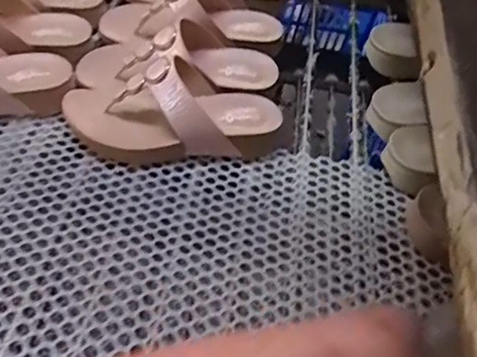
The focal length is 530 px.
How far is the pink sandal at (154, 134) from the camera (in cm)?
56.4
